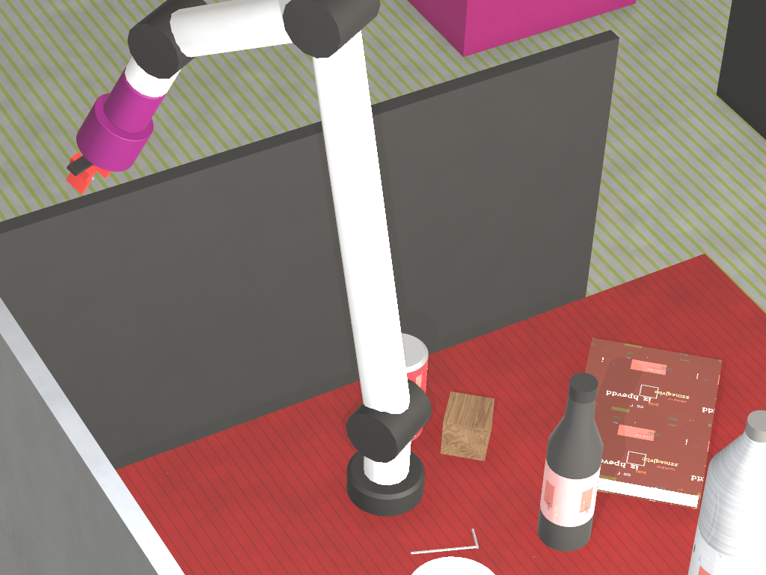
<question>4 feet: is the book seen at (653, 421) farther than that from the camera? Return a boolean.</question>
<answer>True</answer>
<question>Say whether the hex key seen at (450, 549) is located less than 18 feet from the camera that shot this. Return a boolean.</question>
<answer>True</answer>
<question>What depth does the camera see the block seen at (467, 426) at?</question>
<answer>8.8 feet.</answer>
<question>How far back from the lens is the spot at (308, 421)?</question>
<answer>9.0 feet.</answer>
